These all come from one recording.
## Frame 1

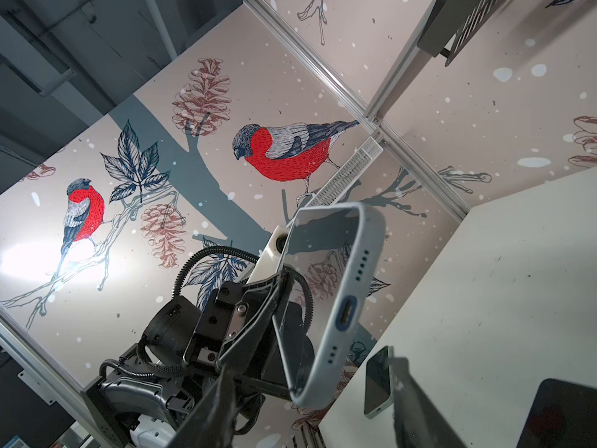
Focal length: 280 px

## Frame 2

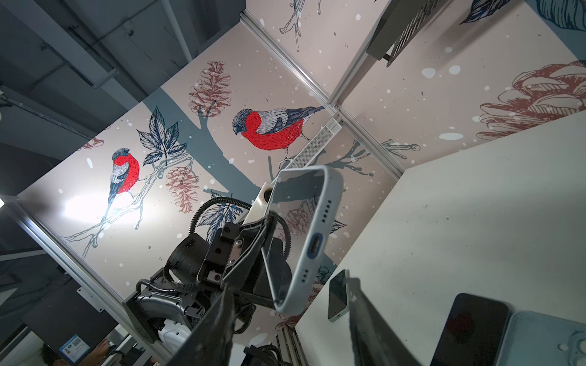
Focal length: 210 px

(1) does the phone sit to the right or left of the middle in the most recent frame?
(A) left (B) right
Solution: B
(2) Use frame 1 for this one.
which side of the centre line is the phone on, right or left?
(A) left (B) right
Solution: B
